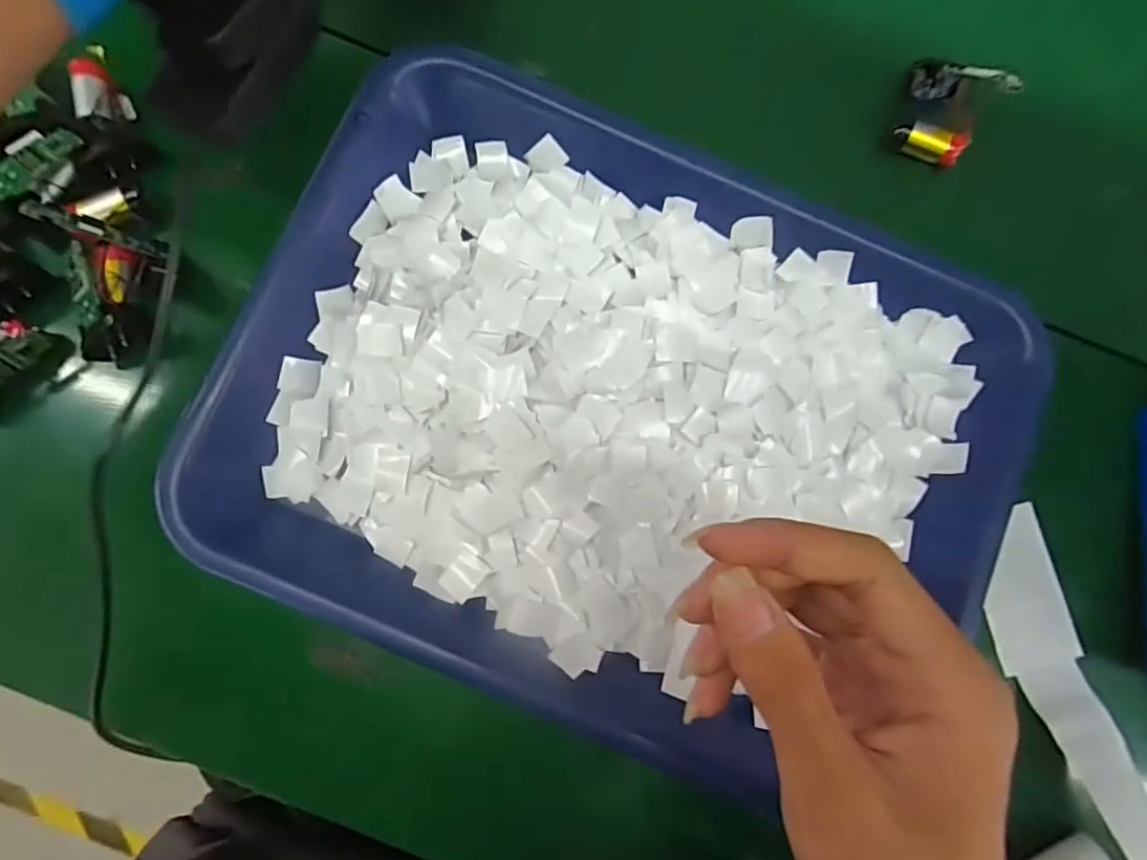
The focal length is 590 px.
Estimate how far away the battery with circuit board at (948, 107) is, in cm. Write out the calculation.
Endpoints: (915, 61), (1020, 91)
Real span ~ 5.4 cm
Span in the image = sqrt((1020 - 915)**2 + (91 - 61)**2) = 109 px
Depth = focal length * real span / span in the image = 590 * 5.4 / 109 = 29.2 cm
